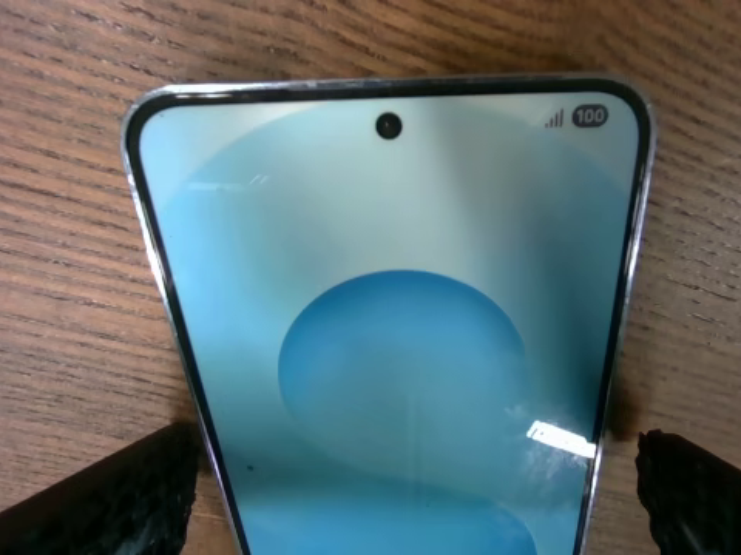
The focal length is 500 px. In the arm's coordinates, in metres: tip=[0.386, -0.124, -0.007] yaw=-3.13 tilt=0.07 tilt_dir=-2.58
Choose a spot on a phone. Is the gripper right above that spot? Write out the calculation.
Phone: at (394, 355)
Going straight down, the gripper lands at: (422, 456)
Offset right in the image ≈ -0.005 m
Offset up in the image ≈ 0.024 m
Image right, in the arm's axes = (cos(yaw), sin(yaw)) = (cos(-3.13), sin(-3.13)) = (-1.000, -0.012)
Image up, in the arm's axes = (-sin(yaw), cos(yaw)) = (0.012, -1.000)
Move = offset right × image right + offset up × image up = -0.005 × (-1.000, -0.012) + 0.024 × (0.012, -1.000) = (0.005, -0.024) m
New position = tip + move = (0.386, -0.124) + (0.005, -0.024) = (0.391, -0.148) m
Distance to move = √(0.005² + (-0.024)²) = 0.025 m
Lined up (within 0.02 m)? 0.025 ≥ 0.02, so no
